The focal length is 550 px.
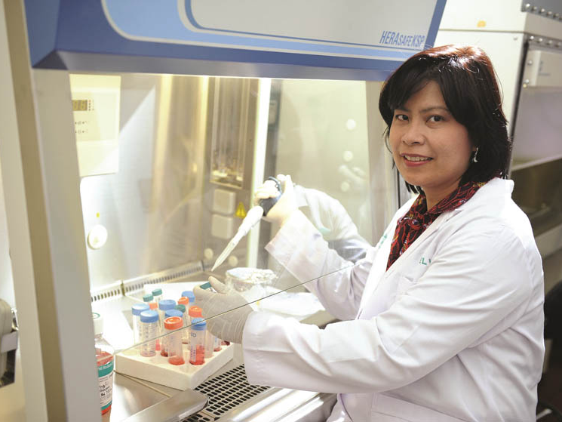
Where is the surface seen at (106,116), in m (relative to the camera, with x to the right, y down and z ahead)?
(-0.44, -0.24, 1.39)

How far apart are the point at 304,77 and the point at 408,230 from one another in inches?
19.4

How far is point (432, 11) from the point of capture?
59.4 inches

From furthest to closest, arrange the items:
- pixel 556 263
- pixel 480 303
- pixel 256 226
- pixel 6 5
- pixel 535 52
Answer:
pixel 556 263, pixel 535 52, pixel 256 226, pixel 480 303, pixel 6 5

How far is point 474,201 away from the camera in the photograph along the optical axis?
127cm

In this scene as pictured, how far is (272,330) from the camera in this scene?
3.79 ft

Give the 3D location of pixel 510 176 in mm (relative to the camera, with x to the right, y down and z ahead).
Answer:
(907, -137, 2167)

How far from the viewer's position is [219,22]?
3.18ft

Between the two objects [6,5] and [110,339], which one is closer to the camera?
[6,5]

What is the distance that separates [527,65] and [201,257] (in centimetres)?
137

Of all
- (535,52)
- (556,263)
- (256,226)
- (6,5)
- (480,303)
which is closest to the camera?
(6,5)

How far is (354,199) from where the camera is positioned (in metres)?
1.76

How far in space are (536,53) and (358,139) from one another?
0.81m

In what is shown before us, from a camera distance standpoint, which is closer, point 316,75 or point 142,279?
point 316,75

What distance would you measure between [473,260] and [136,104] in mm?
1072

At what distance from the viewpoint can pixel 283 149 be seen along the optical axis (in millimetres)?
1688

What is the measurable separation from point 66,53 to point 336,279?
1.06 m

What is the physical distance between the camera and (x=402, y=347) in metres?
1.11

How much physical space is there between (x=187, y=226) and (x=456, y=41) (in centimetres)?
126

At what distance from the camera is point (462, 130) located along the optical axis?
1.26m

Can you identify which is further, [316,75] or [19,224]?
[316,75]

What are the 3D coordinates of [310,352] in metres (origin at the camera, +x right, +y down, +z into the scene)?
(0.06, 0.29, 1.13)

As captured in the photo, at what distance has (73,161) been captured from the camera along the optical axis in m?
0.88
